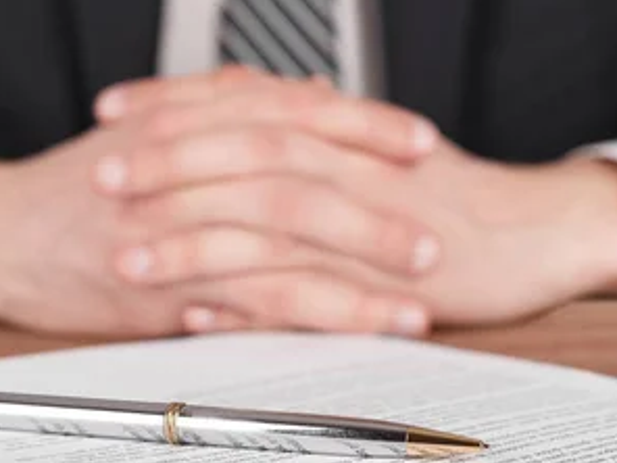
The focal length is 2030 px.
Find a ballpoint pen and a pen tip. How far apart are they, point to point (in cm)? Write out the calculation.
Ballpoint pen: at (201, 426), depth ≈ 48.0 cm
Pen tip: at (440, 443), depth ≈ 46.7 cm
Difference in the image plane ≈ 5.6 cm
Depth difference = 48.0 - 46.7 = 1.3 cm
Distance = √(difference in the image plane² + depth difference²) = √(5.6² + 1.3²) = 5.7 cm
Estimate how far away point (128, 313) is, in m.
0.672
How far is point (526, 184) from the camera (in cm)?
72.2
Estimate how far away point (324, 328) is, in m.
0.642
